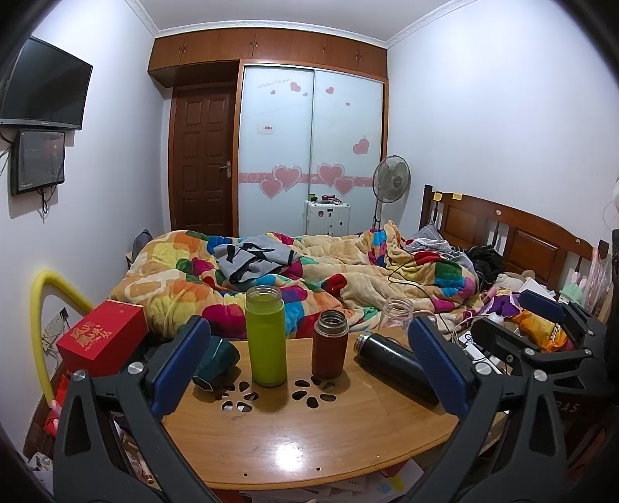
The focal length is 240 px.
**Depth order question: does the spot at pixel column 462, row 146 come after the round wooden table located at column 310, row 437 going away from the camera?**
Yes

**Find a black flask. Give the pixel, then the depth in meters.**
column 395, row 366, 0.376 meters

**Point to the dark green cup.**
column 217, row 362

